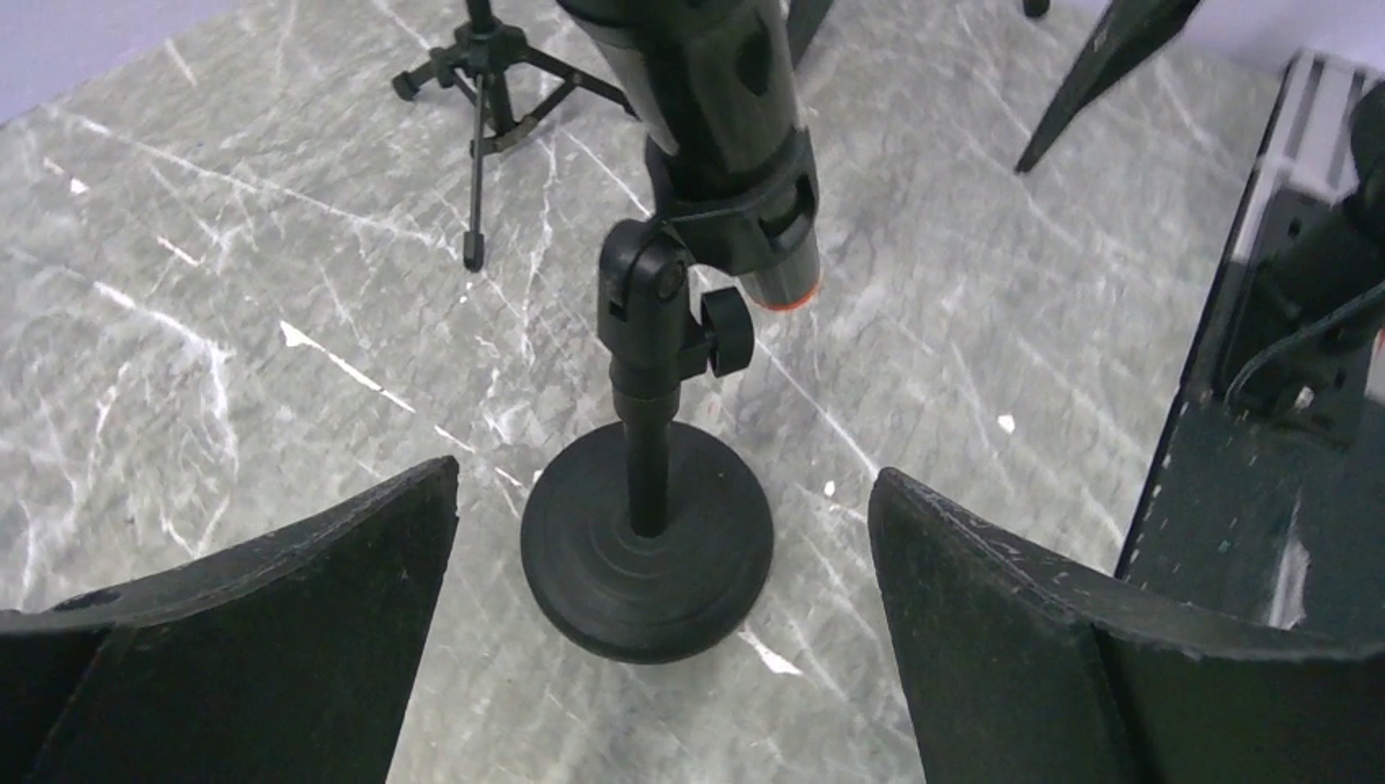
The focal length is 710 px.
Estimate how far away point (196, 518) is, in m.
0.326
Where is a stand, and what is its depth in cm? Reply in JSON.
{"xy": [492, 48], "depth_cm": 38.8}
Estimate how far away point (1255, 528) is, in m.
0.345
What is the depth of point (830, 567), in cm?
32.8
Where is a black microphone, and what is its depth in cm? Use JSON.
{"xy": [694, 53], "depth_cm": 13.3}
